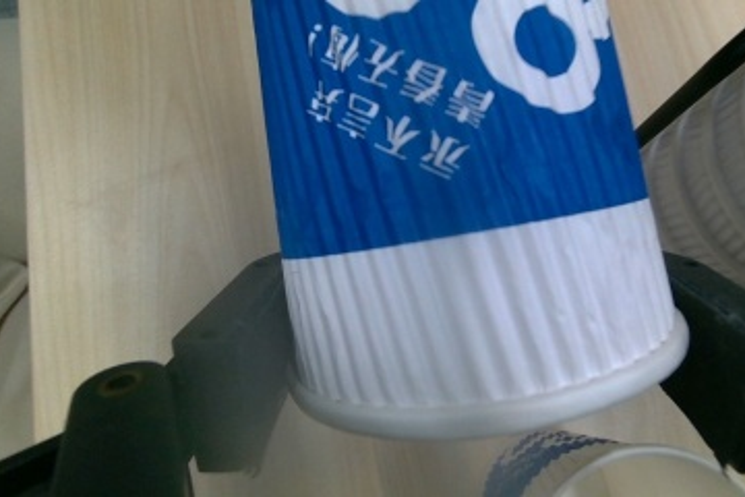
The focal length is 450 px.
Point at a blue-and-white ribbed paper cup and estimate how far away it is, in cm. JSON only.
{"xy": [487, 319], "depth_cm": 6.0}
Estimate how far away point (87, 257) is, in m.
0.206
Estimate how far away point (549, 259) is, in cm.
6.0
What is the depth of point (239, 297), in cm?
7.7
